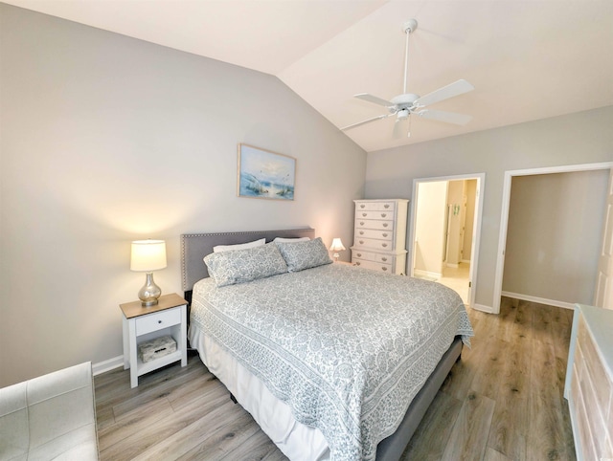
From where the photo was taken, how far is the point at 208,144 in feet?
8.35

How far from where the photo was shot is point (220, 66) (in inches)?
101

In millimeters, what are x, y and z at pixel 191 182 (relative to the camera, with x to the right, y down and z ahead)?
(-1183, -496, 2459)

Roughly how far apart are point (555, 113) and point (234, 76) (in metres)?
3.86

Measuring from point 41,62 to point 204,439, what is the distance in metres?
2.78

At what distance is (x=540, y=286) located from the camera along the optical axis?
3887 millimetres

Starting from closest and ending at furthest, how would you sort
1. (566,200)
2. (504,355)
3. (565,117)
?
(504,355)
(565,117)
(566,200)

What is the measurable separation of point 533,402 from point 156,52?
14.0 ft

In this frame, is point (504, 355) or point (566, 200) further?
point (566, 200)

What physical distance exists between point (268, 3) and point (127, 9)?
102cm

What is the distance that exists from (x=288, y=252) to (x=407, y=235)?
252 centimetres

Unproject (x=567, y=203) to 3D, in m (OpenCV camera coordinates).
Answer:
(3.88, -0.41, 3.57)

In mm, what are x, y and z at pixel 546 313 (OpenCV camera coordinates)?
(3501, 1209, 3502)

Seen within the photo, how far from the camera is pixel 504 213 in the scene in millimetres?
3340

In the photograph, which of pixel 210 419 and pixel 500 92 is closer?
pixel 210 419

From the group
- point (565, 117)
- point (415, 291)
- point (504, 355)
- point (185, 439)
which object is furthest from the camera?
point (565, 117)

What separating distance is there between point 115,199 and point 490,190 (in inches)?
177

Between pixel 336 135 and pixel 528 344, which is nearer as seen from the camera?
pixel 528 344

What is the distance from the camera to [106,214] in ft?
6.55

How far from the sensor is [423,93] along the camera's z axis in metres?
2.83

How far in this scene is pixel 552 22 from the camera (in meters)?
1.89

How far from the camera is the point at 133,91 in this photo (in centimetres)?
207

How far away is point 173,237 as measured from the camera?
2.38 metres
